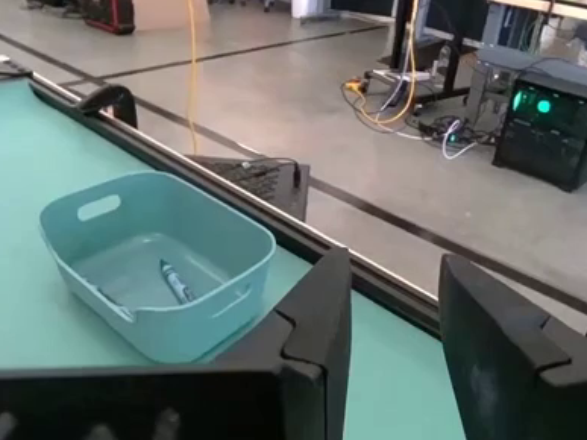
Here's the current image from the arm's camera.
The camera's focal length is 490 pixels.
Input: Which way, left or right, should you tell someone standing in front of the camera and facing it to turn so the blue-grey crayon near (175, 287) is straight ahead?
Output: Right
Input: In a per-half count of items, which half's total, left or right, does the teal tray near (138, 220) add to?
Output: Left
